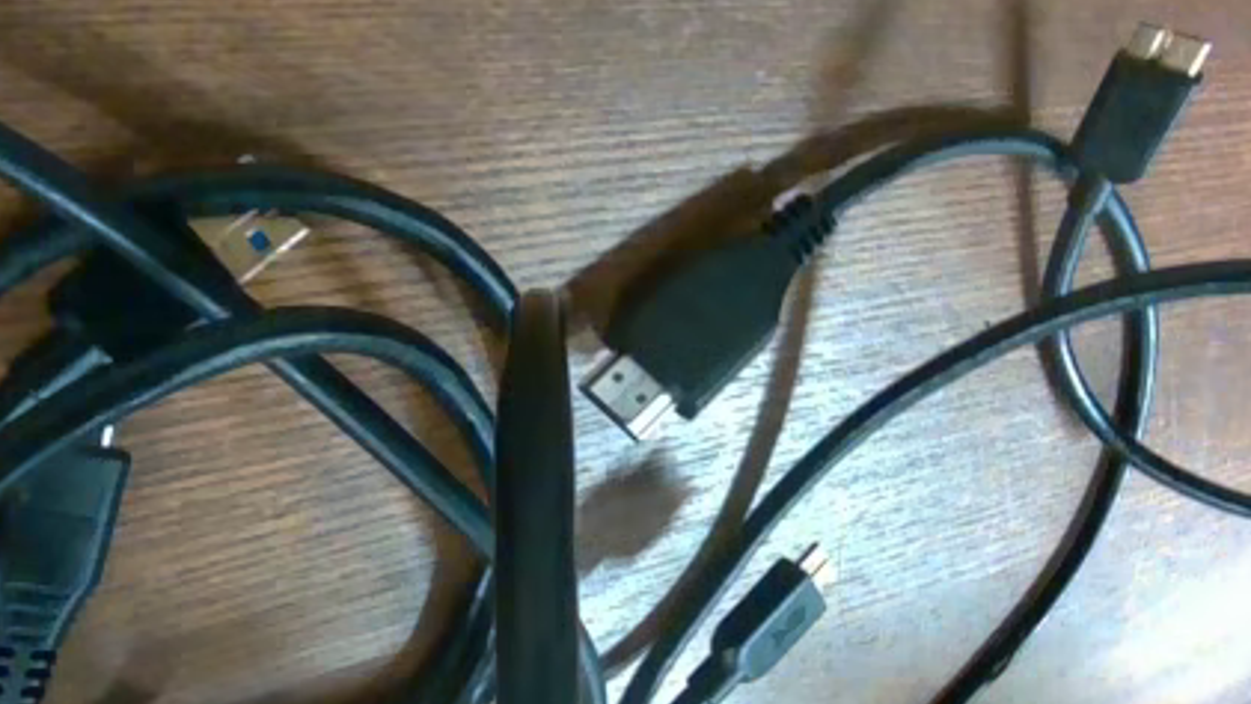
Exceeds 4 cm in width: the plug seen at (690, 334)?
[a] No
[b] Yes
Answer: [a] No
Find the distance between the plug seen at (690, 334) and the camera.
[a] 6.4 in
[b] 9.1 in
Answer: [a] 6.4 in
